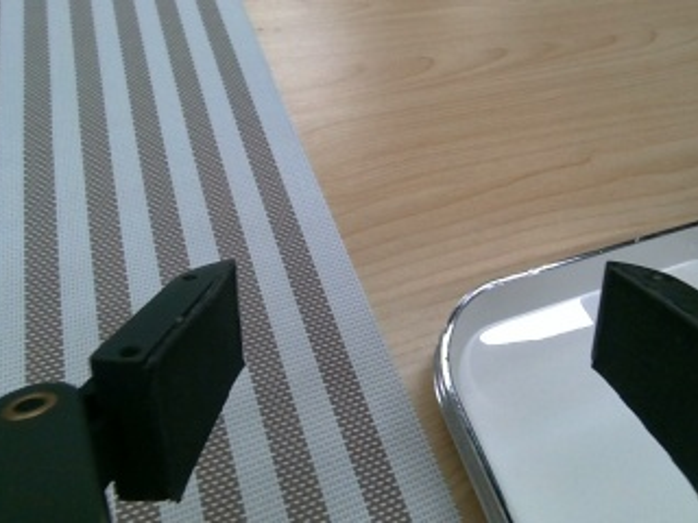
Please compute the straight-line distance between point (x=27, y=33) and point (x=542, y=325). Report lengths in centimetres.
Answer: About 29.3cm
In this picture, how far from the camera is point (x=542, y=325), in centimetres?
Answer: About 17.6cm
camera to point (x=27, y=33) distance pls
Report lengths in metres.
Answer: About 0.257m
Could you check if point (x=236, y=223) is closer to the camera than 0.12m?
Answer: No
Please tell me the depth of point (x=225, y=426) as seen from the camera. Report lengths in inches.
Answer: About 6.1in
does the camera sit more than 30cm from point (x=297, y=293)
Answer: No
